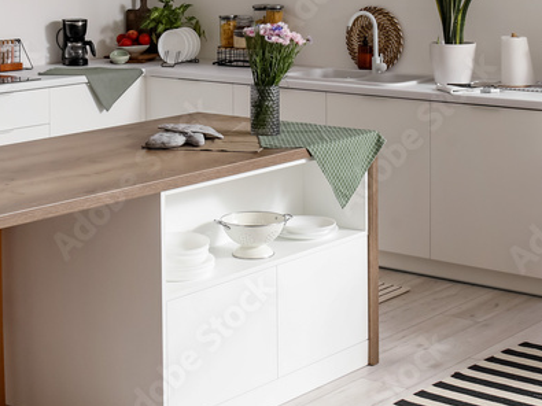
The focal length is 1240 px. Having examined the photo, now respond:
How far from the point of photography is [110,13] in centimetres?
718

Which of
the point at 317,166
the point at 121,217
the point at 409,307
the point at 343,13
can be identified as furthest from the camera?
the point at 343,13

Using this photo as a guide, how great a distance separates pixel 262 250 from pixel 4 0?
315cm

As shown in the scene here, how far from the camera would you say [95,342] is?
3877mm

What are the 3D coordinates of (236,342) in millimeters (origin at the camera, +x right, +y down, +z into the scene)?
(-110, 445, 3971)

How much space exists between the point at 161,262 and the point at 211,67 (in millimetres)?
3250

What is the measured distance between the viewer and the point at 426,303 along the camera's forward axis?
542 cm

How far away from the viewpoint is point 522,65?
18.7ft

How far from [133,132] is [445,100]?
1.69 metres

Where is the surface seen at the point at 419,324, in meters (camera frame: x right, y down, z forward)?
(0.61, 0.50, 5.13)

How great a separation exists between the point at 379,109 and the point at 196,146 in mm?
1842

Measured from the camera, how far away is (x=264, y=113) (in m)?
4.29

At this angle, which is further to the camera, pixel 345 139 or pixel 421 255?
pixel 421 255

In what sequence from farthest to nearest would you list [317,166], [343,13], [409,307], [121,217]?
[343,13] > [409,307] > [317,166] > [121,217]

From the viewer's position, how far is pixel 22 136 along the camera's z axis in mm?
6051

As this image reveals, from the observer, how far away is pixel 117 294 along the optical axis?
3.78 m

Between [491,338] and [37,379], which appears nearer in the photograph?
[37,379]

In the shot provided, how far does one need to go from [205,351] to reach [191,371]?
0.08 meters

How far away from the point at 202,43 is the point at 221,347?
355 centimetres

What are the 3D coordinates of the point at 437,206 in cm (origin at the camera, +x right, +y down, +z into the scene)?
(76, 2, 570)

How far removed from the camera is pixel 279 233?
13.7ft

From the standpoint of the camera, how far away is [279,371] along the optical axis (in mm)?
4174
